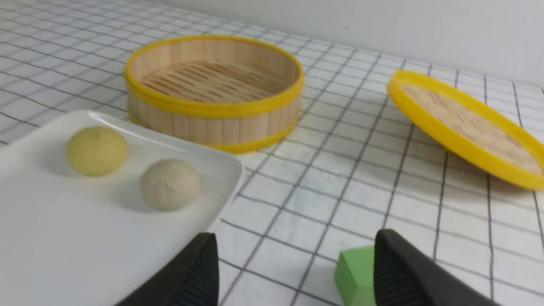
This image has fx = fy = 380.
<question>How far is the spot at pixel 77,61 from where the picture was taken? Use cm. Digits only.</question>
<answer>61.4</answer>
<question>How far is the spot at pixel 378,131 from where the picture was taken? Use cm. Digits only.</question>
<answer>51.2</answer>
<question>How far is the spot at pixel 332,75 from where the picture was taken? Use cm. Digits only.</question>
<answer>65.4</answer>
